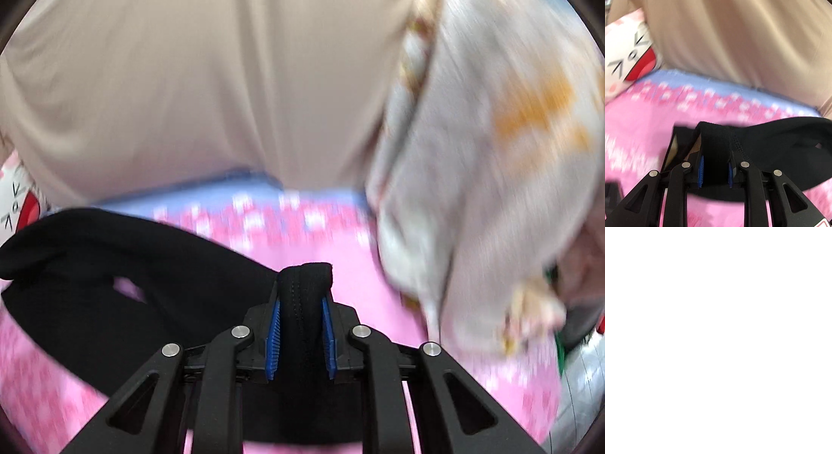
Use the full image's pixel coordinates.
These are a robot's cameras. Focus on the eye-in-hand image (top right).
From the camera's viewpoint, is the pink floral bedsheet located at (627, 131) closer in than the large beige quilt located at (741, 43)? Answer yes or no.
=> yes
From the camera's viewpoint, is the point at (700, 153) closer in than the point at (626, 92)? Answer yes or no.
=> yes
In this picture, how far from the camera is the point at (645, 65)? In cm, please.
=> 35.0 cm
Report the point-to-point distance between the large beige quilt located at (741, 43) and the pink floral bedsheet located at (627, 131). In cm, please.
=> 44.1 cm
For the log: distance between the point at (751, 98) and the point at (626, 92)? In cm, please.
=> 53.0 cm
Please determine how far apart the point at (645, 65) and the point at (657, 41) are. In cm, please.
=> 12.2 cm
